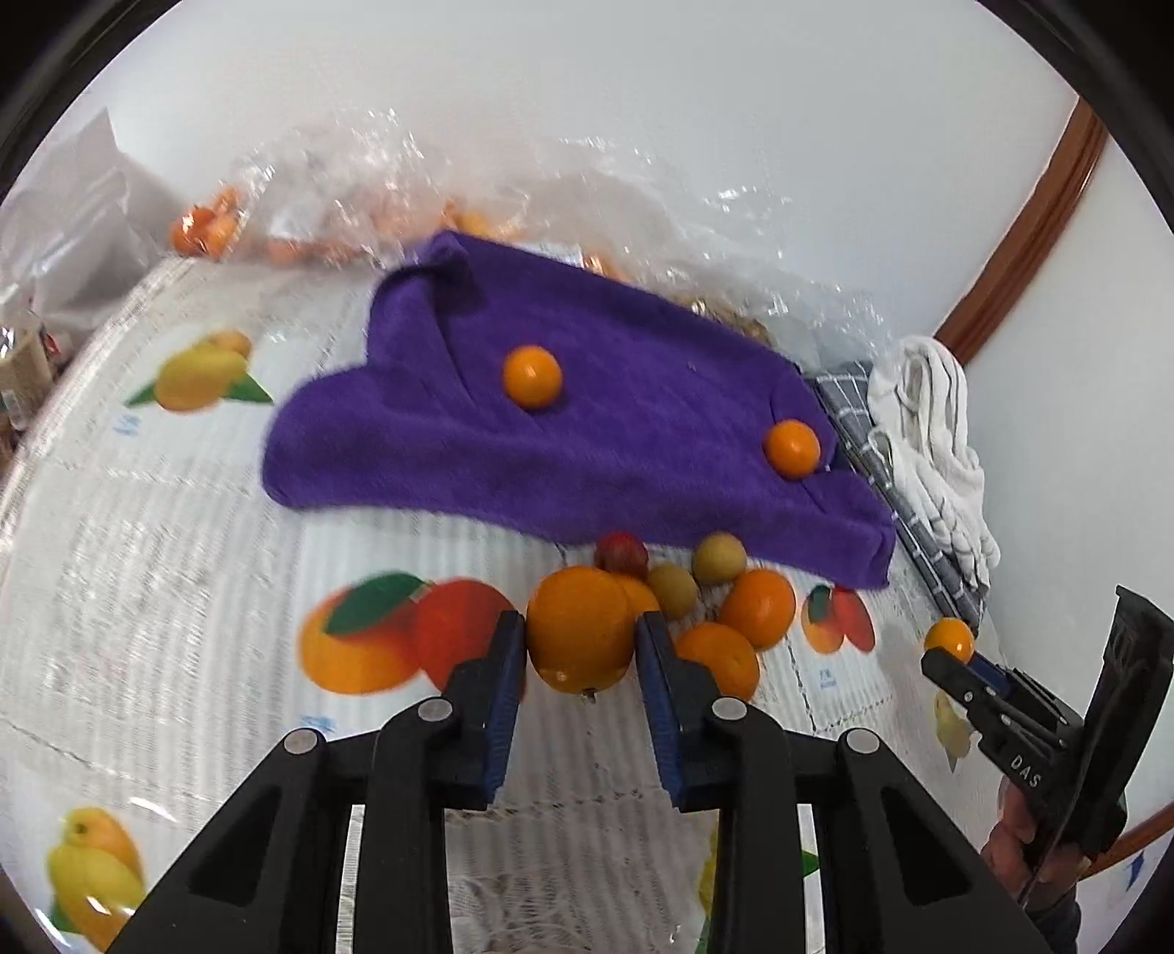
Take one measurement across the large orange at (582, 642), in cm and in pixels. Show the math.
Physical size ~ 3.5 cm
Opposite edges: (582, 566), (582, 693)
Size in the image = 693 - 566 = 127 px
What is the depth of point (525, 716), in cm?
14.6
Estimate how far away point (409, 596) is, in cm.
15.5
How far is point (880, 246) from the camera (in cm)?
41.0
